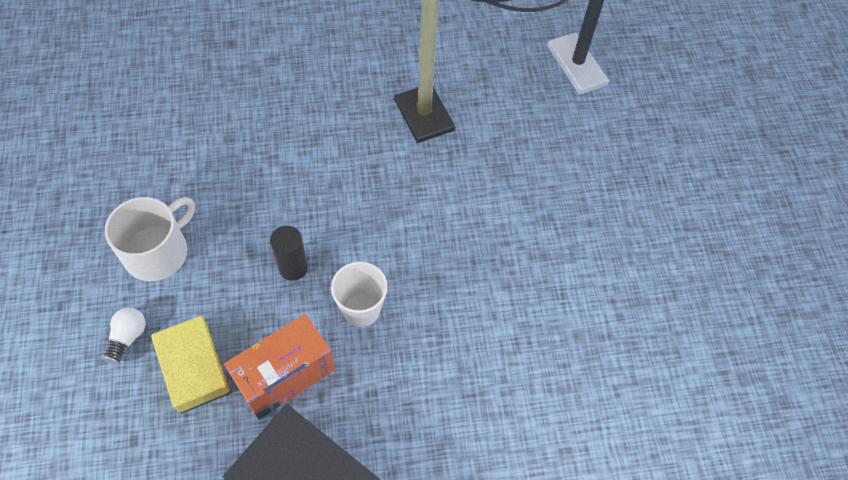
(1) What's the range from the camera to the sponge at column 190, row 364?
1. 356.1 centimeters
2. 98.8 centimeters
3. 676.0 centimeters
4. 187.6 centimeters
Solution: 2.
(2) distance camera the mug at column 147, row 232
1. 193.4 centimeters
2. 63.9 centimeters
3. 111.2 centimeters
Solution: 3.
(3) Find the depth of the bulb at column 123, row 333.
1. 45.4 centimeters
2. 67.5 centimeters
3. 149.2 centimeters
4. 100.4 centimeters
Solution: 4.
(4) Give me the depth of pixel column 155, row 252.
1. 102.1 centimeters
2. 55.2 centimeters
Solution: 1.
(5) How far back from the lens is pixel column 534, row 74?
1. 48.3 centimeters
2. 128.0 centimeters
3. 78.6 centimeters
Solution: 2.
